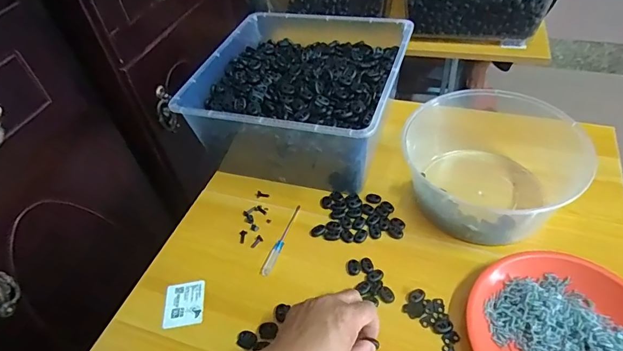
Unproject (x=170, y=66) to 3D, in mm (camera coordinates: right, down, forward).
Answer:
(-242, -188, 721)

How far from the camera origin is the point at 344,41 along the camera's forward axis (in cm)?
75.9

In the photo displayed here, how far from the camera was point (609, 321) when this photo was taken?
444mm

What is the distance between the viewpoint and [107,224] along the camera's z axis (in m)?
0.67

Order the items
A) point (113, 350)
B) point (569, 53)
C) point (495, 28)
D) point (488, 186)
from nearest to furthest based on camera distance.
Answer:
point (113, 350)
point (488, 186)
point (495, 28)
point (569, 53)

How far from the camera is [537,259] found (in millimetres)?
492

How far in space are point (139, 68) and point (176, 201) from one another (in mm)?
247

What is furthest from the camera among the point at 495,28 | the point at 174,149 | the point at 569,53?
the point at 569,53

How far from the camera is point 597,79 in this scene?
1.68 m

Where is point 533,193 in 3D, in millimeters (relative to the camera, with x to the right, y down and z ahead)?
(320, 26, 594)

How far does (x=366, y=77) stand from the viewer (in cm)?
64.0

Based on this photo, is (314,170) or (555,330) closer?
(555,330)

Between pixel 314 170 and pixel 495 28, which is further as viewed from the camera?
pixel 495 28

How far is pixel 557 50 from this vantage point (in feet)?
6.14

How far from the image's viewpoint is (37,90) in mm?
536

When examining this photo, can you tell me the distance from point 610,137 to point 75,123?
2.630 ft

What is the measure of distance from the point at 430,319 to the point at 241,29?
57.6 centimetres

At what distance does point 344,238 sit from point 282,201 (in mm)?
120

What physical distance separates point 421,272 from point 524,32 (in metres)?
0.61

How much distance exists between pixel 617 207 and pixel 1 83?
2.593 ft

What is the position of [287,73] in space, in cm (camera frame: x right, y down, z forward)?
(-4.0, -16.8, 69.1)

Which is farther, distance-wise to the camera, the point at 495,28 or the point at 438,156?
the point at 495,28

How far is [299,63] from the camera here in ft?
2.36
